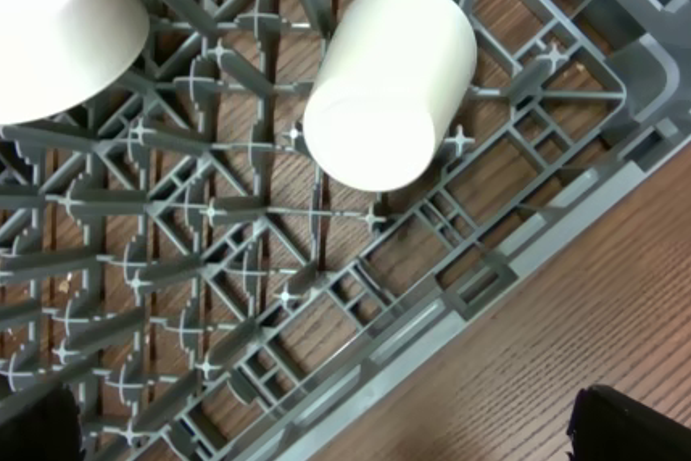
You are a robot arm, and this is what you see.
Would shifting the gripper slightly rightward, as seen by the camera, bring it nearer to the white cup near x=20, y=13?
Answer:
No.
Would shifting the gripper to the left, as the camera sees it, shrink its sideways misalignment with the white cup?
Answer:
Yes.
